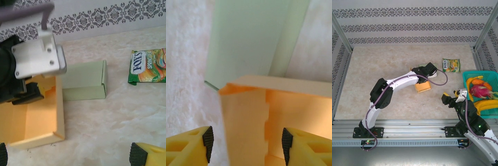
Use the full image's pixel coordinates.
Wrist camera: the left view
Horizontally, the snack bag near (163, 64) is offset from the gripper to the right.
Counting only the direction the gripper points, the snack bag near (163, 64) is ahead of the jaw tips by 286 millimetres.
